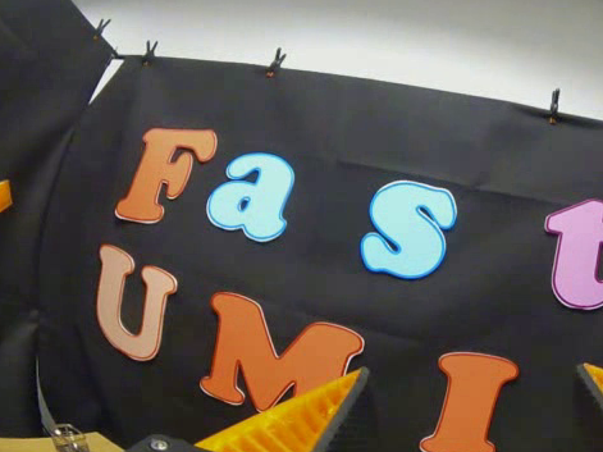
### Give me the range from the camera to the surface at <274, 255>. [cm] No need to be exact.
It's 77 centimeters away.

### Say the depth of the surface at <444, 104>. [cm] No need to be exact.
Looks like 75 centimeters.

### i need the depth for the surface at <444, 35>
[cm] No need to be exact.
The depth is 142 centimeters.

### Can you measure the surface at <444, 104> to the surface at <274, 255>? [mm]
Around 457 millimeters, point to point.

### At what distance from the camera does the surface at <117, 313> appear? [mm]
866 millimeters from the camera.

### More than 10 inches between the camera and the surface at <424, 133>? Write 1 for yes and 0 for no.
1

